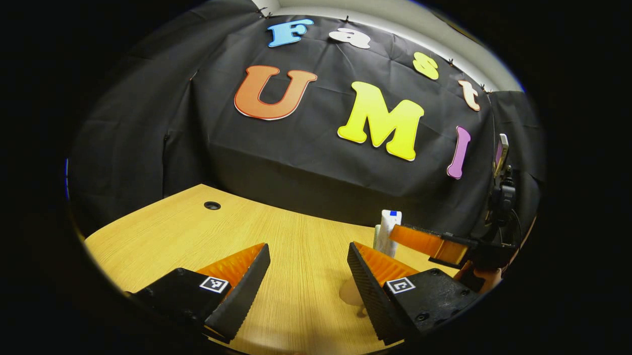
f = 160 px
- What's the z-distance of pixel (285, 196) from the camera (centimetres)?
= 58.0
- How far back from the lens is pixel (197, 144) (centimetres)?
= 50.0
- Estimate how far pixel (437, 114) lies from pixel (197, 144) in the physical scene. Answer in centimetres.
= 107.5
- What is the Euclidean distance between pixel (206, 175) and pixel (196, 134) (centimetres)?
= 19.9
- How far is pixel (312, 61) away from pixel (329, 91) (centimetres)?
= 20.9
